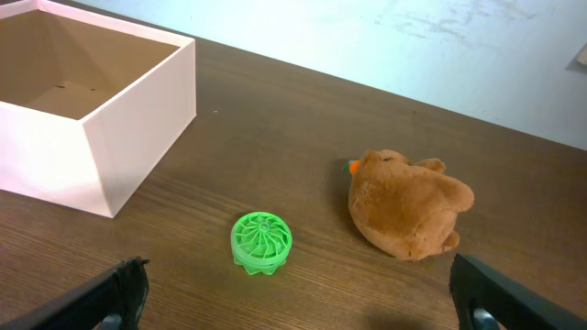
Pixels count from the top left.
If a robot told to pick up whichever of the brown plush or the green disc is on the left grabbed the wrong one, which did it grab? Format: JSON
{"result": "the brown plush"}

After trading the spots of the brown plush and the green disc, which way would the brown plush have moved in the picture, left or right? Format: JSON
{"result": "left"}

